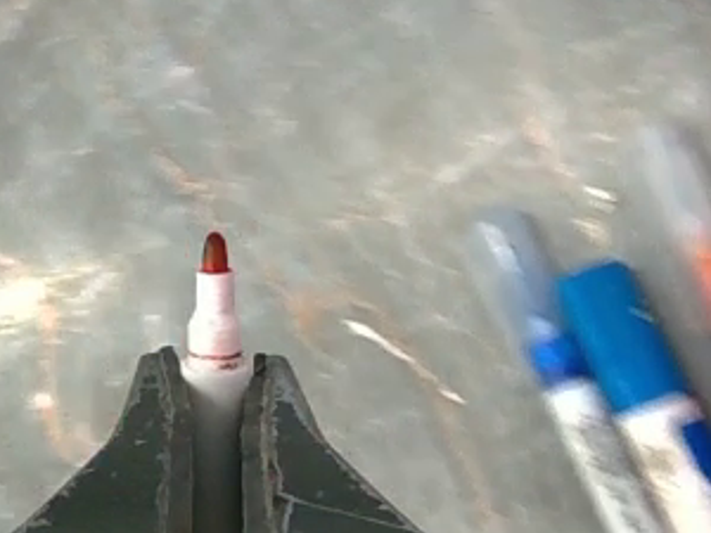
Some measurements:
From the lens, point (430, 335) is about 9.7 in away.
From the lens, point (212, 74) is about 10.9 in away.
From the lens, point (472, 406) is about 9.4 in away.
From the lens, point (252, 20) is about 10.7 in away.
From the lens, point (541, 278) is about 9.0 in away.
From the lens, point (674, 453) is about 8.1 in away.
